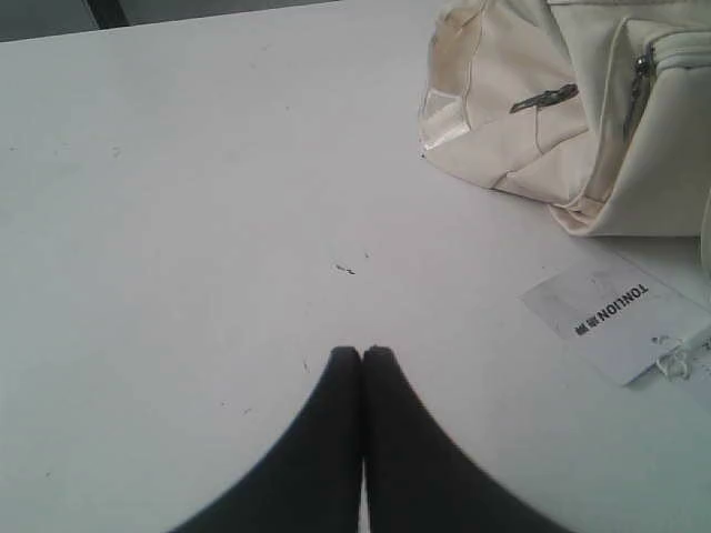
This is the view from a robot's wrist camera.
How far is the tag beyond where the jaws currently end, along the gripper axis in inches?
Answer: 5.6 inches
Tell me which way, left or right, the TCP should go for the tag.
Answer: right
